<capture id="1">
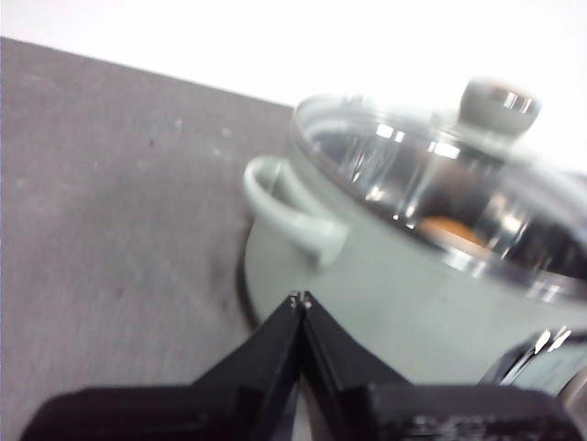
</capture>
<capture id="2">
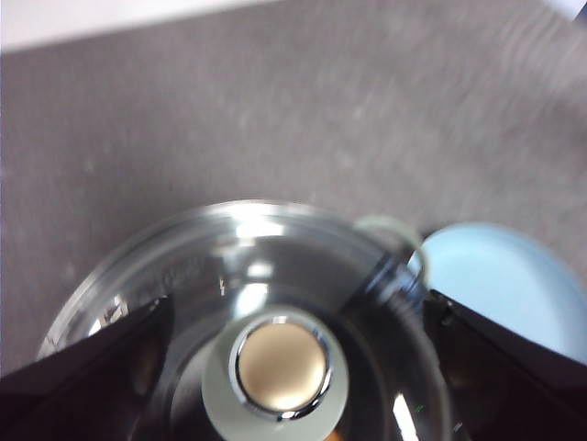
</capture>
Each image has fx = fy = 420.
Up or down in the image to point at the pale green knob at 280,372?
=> down
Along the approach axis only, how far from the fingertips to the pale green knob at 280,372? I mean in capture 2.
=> 4.5 centimetres
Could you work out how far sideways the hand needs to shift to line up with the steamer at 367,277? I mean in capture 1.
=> right: 3.3 centimetres
